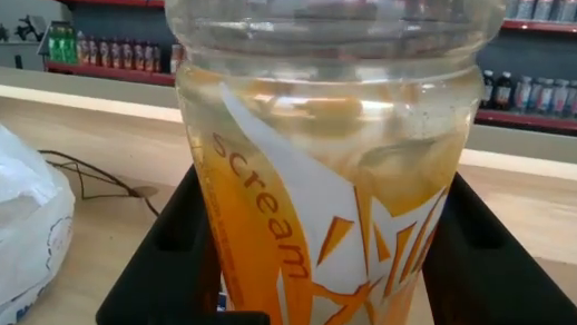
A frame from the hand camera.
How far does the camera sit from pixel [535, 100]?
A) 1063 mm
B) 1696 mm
B)

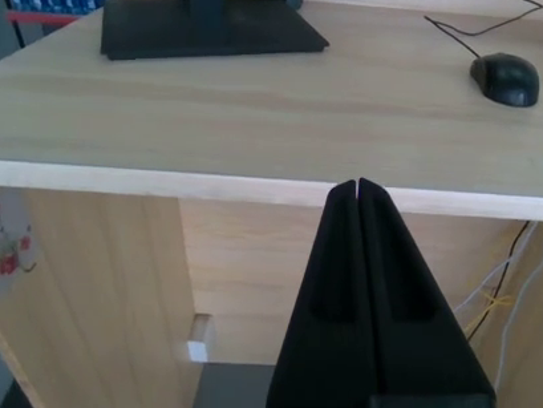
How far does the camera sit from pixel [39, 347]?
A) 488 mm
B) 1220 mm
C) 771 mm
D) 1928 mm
A)

